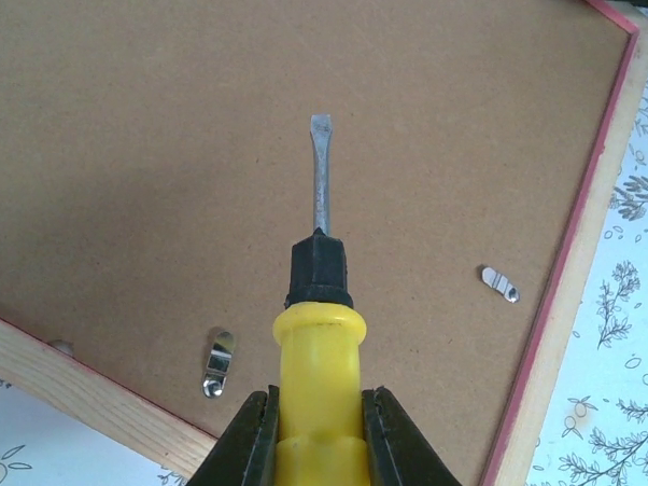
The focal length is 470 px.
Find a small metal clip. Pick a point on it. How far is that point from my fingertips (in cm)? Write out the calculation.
Where the fingertips would meet: at (319, 415), depth ≈ 9.5 cm
Small metal clip: at (224, 344), depth ≈ 17.1 cm
Forward = object depth − fingertip depth = 17.1 − 9.5 = 7.6 cm
Right of the fingertips ≈ -3.4 cm
Down from the fingertips ≈ 0.1 cm
Distance = √(forward² + right² + down²) = √(7.6² + (-3.4)² + 0.1²) = 8.3 cm
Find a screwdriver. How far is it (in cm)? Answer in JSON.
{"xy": [320, 328], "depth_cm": 9.0}
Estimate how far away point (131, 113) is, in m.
0.185
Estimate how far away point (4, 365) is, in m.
0.147
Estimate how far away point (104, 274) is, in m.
0.166
